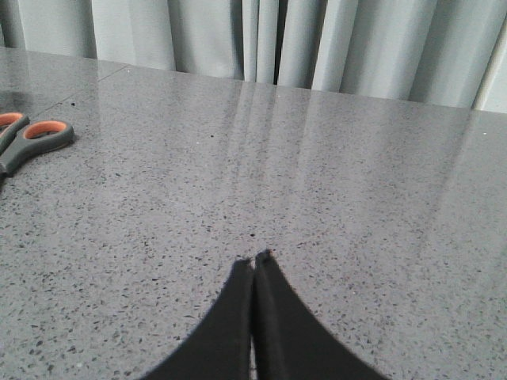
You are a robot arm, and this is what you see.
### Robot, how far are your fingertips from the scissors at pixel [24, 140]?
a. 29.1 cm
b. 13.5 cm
a

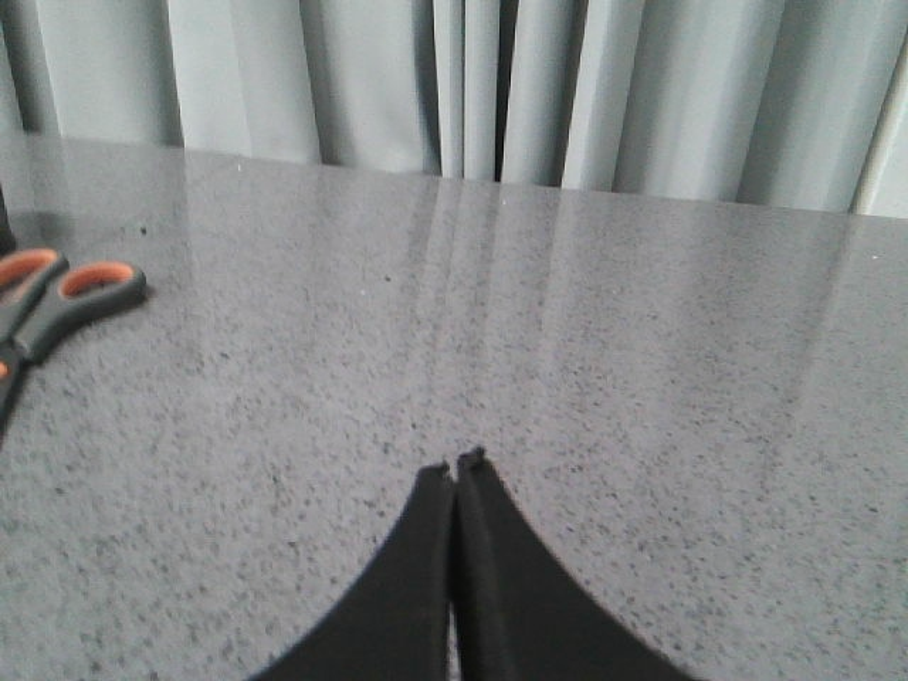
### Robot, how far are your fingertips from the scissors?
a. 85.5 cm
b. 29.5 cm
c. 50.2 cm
b

